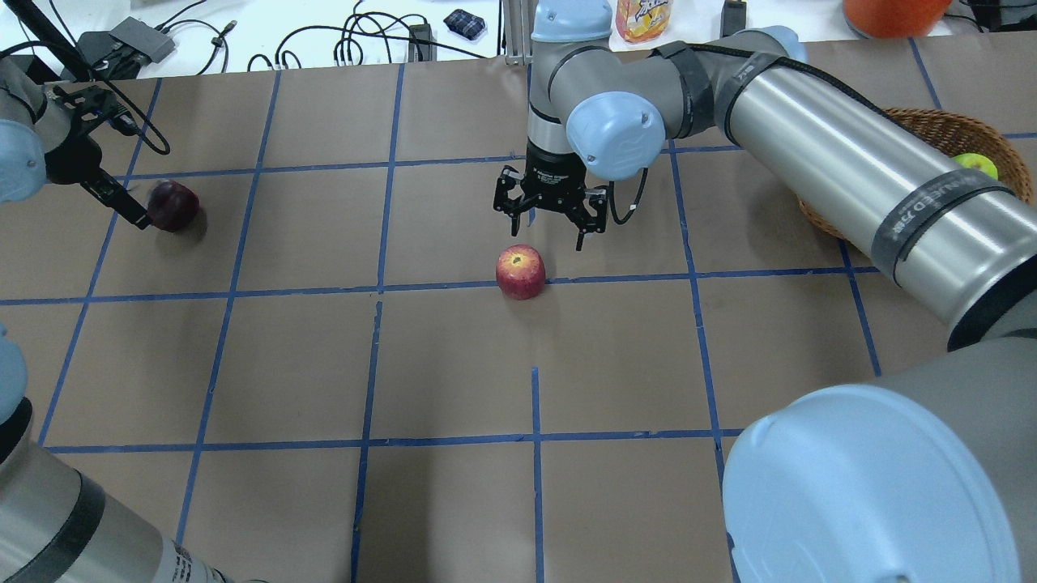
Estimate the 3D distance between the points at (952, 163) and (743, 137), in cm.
15.9
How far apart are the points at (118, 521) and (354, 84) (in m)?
0.892
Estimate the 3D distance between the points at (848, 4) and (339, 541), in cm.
135.5
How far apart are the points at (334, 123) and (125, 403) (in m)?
0.569
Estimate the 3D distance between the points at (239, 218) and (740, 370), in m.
0.843
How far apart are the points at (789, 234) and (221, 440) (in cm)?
91.1
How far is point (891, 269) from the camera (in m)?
0.351
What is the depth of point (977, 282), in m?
0.296
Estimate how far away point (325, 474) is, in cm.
77.7
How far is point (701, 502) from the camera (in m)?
0.740
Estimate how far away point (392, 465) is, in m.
0.780
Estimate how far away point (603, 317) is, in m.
0.856
